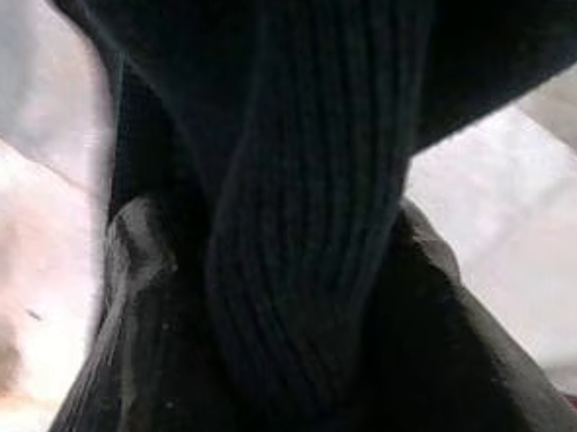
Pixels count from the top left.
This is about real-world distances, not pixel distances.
est. distance the point at x=163, y=346 to the point at x=28, y=219 ... 68 cm
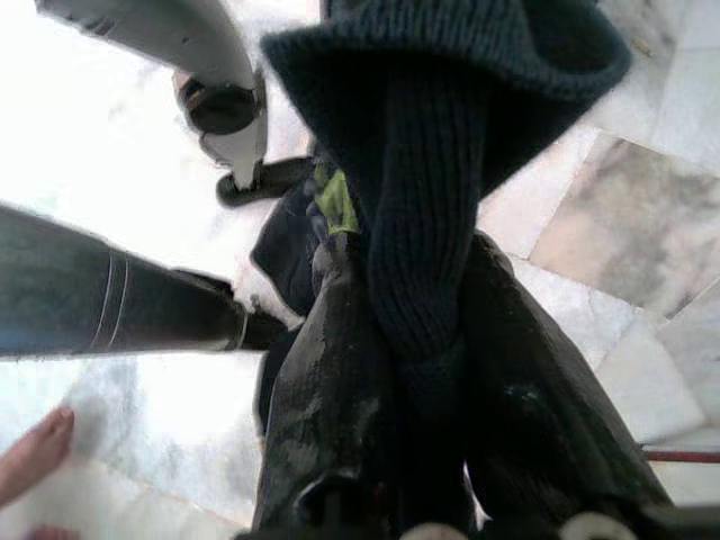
est. distance the point at x=233, y=470 to the point at x=484, y=290 ... 78 cm
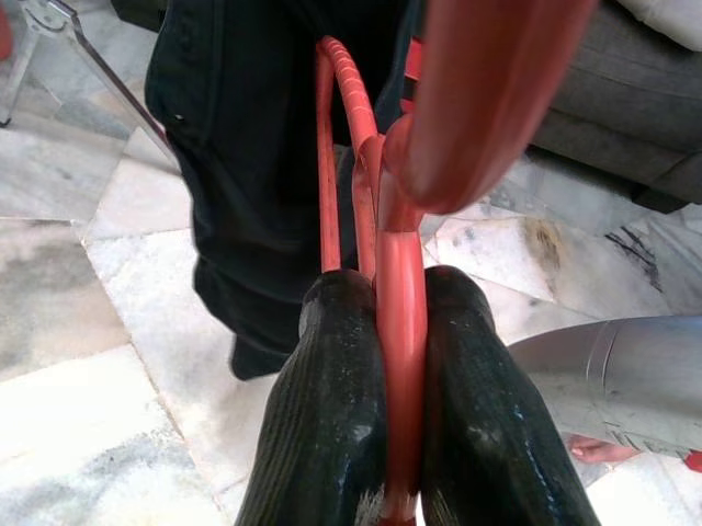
est. distance the point at x=622, y=68 to the point at x=669, y=407 ... 92 cm
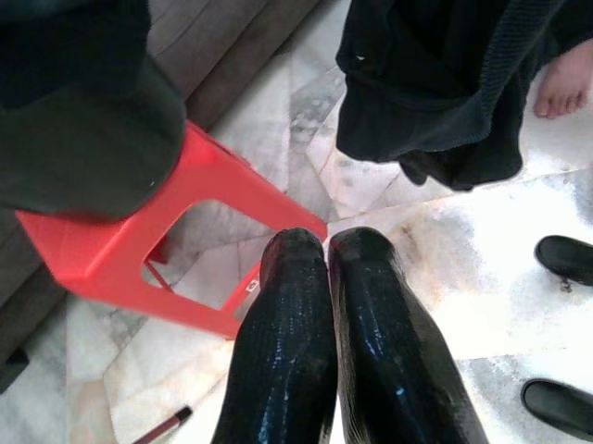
est. distance the point at x=565, y=302 to the point at x=342, y=270 ... 70 cm
